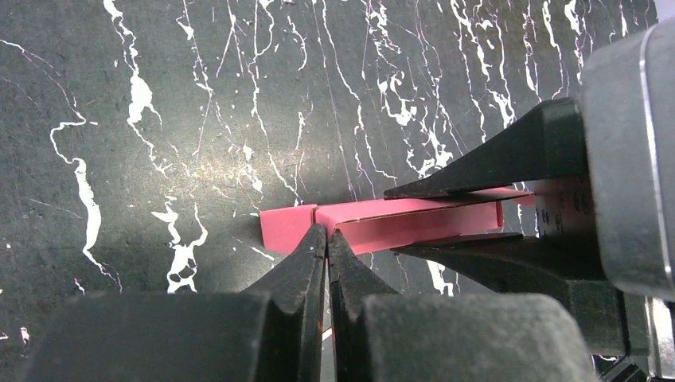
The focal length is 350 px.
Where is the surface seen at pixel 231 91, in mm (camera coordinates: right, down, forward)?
(-65, -67, 222)

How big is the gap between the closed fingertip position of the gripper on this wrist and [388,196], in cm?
6.1

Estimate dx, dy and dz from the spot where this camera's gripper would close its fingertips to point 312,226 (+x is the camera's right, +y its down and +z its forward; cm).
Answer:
(-0.6, -0.4, 0.1)

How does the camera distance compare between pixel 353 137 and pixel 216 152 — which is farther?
pixel 353 137

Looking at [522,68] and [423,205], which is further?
[522,68]

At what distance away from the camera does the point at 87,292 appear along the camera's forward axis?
0.179m

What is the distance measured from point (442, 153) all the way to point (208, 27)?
207 mm

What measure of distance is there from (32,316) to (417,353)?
214 mm

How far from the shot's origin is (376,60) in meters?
0.275

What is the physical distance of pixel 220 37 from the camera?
0.221 metres

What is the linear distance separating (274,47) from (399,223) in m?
0.153

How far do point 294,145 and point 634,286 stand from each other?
205 mm

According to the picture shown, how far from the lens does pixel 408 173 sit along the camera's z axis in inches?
11.09

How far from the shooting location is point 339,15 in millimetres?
263

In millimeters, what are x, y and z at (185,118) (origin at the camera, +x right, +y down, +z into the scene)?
(-89, -46, 208)

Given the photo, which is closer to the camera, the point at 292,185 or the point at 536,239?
the point at 536,239

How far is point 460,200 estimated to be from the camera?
17.1cm

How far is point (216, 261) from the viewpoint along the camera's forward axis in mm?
210

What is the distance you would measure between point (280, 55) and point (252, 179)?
9.0 centimetres

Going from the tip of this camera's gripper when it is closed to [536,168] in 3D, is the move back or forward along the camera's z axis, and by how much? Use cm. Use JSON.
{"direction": "back", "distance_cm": 4.7}

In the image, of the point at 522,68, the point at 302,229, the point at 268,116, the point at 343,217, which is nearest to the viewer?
the point at 343,217

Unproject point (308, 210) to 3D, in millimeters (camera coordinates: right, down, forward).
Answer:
(-11, 7, 159)

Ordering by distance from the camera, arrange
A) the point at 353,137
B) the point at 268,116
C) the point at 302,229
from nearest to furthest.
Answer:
1. the point at 302,229
2. the point at 268,116
3. the point at 353,137

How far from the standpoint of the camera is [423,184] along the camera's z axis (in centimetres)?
17.0

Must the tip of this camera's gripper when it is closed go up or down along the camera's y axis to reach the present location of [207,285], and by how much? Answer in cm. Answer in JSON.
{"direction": "down", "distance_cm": 3.7}

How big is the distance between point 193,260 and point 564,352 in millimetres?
203

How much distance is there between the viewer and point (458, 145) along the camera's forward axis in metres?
0.309
